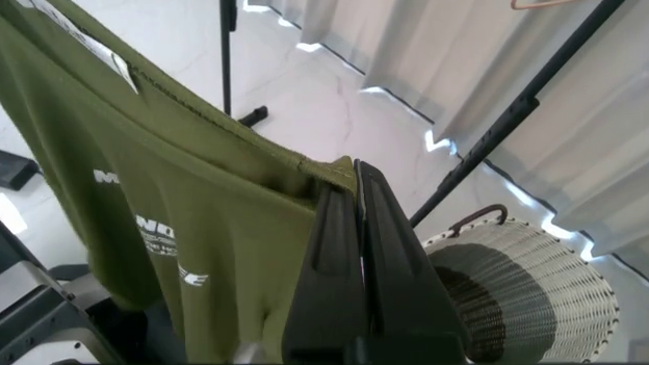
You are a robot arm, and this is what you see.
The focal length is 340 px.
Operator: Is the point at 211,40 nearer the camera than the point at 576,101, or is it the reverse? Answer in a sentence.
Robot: Of the two, the point at 211,40 and the point at 576,101, the one nearest the camera is the point at 576,101.
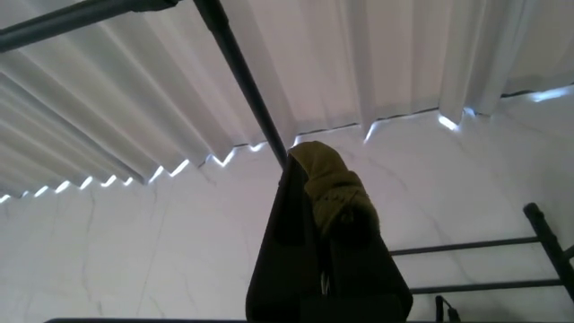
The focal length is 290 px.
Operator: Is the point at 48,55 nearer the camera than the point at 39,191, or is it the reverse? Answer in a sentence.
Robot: Of the two, the point at 48,55 and the point at 39,191, the one nearest the camera is the point at 48,55.
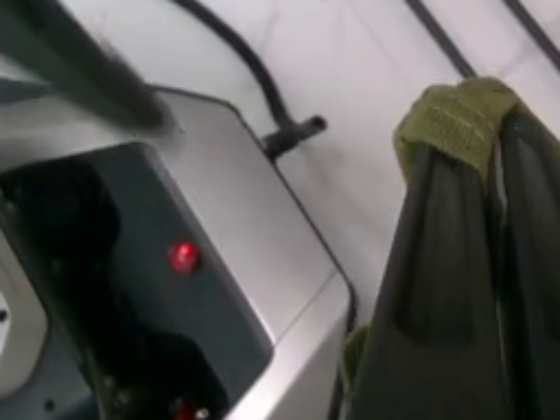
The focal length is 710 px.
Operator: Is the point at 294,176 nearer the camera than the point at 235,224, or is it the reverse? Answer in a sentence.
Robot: Of the two, the point at 294,176 and the point at 235,224, the one nearest the camera is the point at 235,224.
